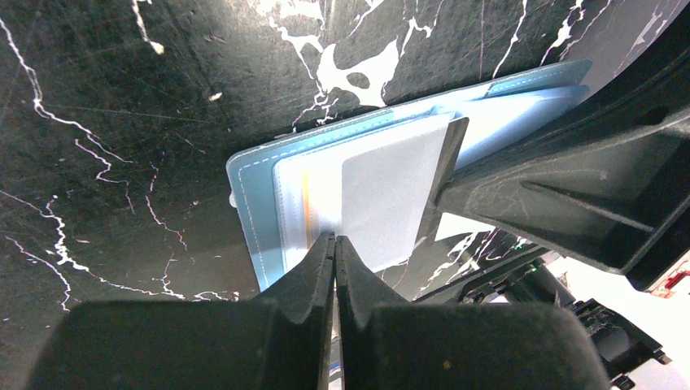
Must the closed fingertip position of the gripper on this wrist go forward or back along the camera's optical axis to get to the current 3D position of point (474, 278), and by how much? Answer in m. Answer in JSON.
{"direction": "forward", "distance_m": 0.236}

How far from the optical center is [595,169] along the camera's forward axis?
0.446 ft

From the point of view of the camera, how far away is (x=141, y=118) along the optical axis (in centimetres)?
8.5

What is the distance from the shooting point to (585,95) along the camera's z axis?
16.6 centimetres

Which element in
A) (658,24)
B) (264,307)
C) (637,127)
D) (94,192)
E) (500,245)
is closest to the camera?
(264,307)

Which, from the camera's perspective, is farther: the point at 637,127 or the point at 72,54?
the point at 637,127

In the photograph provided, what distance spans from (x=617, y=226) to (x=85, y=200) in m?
0.194

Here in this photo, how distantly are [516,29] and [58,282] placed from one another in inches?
6.92

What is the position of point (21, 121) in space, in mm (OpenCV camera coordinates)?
(-67, -16, 74)

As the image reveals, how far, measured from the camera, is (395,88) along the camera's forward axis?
0.387 ft

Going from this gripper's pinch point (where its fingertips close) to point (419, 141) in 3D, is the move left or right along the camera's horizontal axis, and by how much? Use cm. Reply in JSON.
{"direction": "right", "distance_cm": 3.4}

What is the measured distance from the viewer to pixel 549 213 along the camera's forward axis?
15.1 centimetres

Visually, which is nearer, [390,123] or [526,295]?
[390,123]

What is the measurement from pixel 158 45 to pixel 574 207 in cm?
16.1

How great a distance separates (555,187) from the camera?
14.4cm

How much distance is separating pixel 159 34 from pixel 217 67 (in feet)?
0.047

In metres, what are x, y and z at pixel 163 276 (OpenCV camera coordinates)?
(-0.066, 0.030, 0.132)

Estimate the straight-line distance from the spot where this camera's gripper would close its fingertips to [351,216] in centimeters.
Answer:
1.3

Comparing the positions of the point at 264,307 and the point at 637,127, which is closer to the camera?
the point at 264,307

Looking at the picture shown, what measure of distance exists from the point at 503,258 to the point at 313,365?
0.367 meters

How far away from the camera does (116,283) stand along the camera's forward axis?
123 millimetres

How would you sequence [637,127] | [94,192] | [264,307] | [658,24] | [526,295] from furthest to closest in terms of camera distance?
[526,295] > [658,24] > [637,127] > [94,192] > [264,307]

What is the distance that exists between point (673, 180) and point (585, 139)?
3.4cm

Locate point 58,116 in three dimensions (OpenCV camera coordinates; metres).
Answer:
(-0.061, -0.018, 0.076)

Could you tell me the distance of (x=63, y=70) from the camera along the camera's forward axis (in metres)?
0.071

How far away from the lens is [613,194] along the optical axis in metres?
0.140

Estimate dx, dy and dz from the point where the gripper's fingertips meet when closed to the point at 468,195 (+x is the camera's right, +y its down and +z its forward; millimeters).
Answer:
(59, -19, 5)
